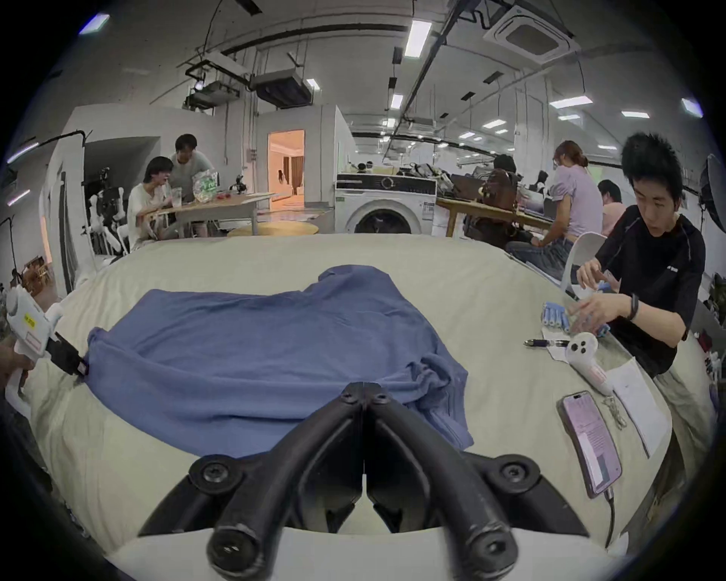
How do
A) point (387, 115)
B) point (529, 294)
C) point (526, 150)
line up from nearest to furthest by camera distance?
point (529, 294) < point (526, 150) < point (387, 115)

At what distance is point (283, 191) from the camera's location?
19.038 feet

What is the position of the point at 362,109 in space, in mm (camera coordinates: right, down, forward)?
(-3, -6211, 5694)

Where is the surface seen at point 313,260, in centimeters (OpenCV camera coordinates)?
(-14.6, -9.0, 61.8)

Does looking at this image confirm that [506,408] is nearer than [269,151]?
Yes

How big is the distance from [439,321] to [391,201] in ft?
3.190

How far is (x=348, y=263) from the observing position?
1.964 ft

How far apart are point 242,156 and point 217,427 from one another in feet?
21.133

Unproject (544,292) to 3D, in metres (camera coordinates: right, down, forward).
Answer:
(0.532, 0.007, 0.483)

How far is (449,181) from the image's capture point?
1.288m

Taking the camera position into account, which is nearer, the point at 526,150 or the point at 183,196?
the point at 183,196

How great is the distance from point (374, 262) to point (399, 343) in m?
0.346

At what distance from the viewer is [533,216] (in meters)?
1.112

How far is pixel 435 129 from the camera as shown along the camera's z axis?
20.187 feet

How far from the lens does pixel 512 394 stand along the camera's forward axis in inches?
8.60

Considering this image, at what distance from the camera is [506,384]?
23.4 centimetres

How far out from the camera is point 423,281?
0.507m

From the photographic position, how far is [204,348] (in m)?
0.260

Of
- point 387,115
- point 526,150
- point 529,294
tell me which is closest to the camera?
point 529,294

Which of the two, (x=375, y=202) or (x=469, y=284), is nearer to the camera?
(x=469, y=284)

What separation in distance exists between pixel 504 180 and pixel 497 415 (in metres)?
1.380

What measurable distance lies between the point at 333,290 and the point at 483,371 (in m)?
0.283

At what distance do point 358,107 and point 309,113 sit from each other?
2.154 meters
